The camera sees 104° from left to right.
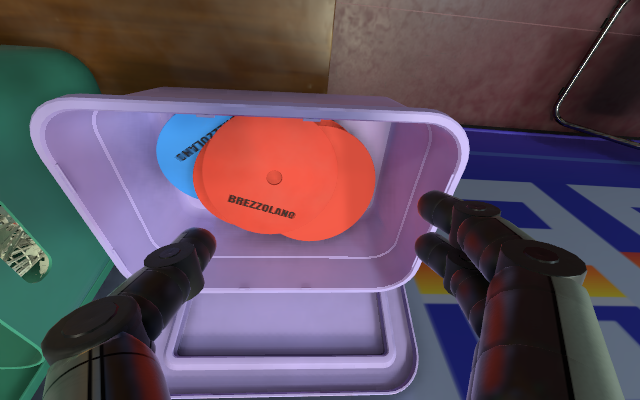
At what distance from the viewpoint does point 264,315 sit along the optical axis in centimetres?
31.4

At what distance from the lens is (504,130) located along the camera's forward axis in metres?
1.042

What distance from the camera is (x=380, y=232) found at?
341 mm

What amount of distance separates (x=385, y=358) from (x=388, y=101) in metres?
0.283

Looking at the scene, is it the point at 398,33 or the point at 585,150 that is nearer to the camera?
the point at 398,33

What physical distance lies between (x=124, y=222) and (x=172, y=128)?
0.106 metres

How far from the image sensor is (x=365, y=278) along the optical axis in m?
0.303

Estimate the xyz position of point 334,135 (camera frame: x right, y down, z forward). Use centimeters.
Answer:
(1.6, -7.2, 28.2)

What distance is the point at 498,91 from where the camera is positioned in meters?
0.983

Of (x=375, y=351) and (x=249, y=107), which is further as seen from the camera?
(x=375, y=351)

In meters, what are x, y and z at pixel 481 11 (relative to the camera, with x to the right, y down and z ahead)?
(0.531, -0.619, 0.825)

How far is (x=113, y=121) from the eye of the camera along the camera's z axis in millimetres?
225

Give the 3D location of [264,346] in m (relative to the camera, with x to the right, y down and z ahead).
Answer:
(-0.065, 0.172, 0.295)

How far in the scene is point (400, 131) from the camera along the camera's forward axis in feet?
0.919

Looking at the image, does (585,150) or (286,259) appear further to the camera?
(585,150)

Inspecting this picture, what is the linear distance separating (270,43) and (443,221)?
237 mm

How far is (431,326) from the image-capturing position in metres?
0.345

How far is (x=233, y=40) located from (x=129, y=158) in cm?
15.4

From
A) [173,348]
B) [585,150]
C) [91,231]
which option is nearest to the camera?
[91,231]

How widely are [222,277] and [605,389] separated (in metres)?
0.307

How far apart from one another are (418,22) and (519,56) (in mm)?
408

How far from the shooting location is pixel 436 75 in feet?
3.079

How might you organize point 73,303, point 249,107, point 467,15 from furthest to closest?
point 467,15 → point 73,303 → point 249,107
